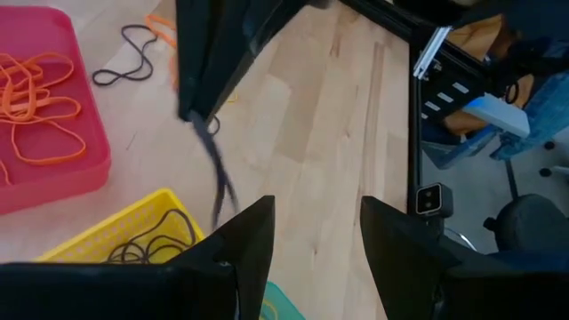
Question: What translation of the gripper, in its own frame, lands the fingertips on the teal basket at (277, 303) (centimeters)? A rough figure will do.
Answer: You'd move 2 centimeters to the left, 16 centimeters down and 11 centimeters forward.

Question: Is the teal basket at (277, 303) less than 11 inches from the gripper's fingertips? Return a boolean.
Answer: True

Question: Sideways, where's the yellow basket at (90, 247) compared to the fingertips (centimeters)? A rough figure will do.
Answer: 18 centimeters to the left, approximately.

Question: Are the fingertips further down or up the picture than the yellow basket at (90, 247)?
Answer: The fingertips are further up in the picture.

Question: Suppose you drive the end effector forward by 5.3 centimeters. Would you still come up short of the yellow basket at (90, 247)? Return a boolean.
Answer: True

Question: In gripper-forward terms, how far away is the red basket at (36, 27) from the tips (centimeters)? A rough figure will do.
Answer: Roughly 22 centimeters.

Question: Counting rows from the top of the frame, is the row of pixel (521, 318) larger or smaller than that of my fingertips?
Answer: The row number is larger for pixel (521, 318).

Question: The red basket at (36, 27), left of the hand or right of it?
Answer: Confirmed: left.

